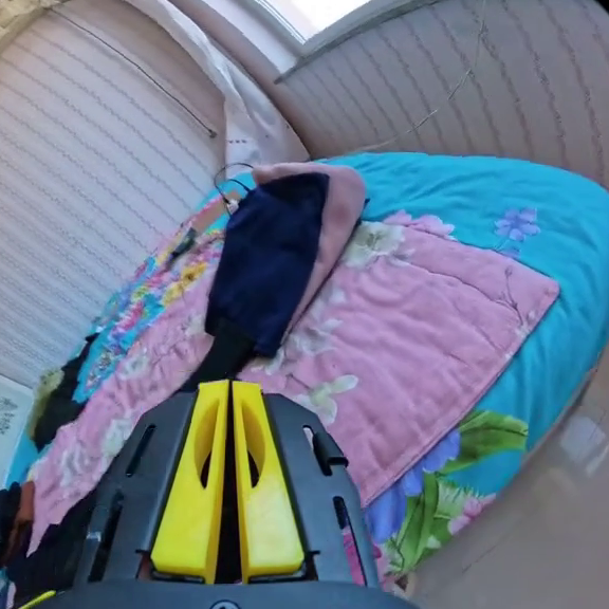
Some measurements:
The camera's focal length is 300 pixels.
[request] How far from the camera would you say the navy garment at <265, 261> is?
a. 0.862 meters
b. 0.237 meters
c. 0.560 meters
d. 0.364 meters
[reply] c
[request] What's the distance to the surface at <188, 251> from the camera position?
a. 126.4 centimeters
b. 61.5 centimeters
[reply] a
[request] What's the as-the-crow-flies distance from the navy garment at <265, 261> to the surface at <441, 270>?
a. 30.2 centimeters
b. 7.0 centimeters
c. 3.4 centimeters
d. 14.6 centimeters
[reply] a
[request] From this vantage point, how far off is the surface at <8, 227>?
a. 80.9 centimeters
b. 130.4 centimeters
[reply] b
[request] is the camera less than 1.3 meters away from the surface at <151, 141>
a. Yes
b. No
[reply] b
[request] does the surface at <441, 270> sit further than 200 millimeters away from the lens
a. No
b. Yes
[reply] b
